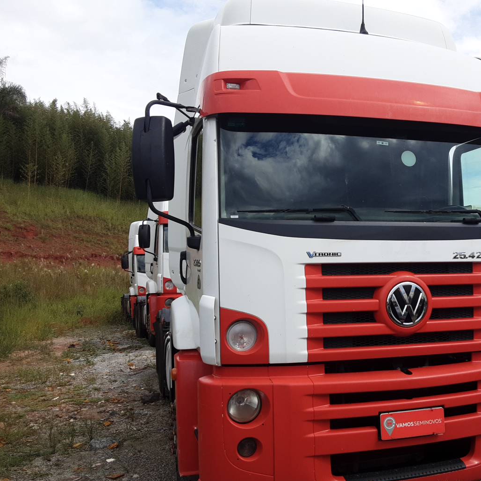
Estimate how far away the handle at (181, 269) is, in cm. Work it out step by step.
Endpoints: (183, 250), (183, 284)
True span ~ 25.1 cm
Span in pixels = 284 - 250 = 34 px
Focal length ~ 540 px
Depth = focal length * true span / span in pixels = 540 * 25.1 / 34 = 398.6 cm
